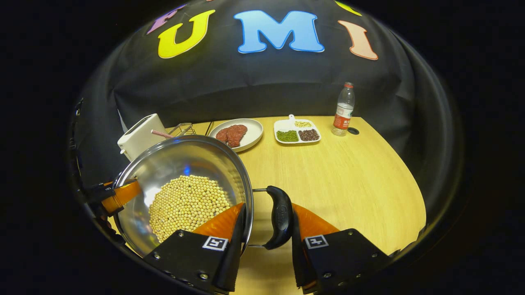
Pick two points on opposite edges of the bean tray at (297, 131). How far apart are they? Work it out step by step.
True size ≈ 16.4 cm
Edges: (273, 130), (317, 127)
Size in the image = √((317 − 273)² + (130 − 127)²) = 44 px
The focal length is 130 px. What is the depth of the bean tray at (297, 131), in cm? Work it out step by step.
Distance = focal length × true size ÷ size in the image = 130 × 16.4 ÷ 44 = 48.5 cm
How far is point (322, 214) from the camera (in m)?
0.225
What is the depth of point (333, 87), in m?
0.448
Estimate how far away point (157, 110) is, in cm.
54.5
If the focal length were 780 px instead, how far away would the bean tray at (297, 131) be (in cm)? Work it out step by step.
Distance = focal length × true size ÷ size in the image = 780 × 16.4 ÷ 44 = 290.7 cm
